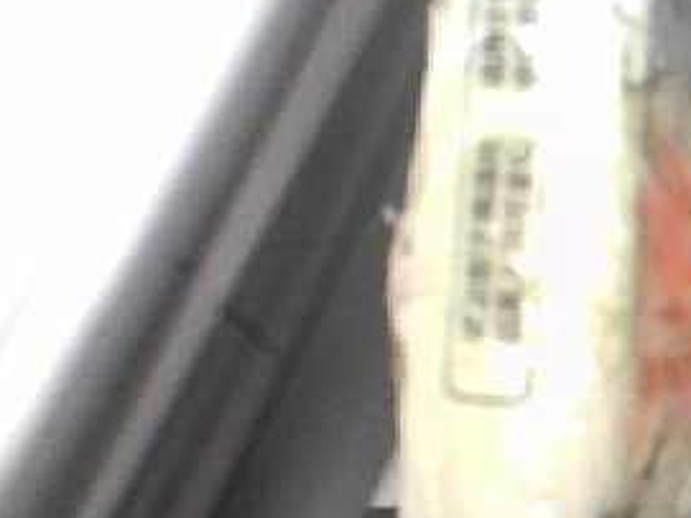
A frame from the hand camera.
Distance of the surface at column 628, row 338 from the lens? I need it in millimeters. 84
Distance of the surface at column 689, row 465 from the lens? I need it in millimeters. 100
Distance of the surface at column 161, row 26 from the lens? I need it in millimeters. 303
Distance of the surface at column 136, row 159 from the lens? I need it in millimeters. 299
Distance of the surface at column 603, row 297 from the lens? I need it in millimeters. 81
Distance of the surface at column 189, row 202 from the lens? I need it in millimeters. 325
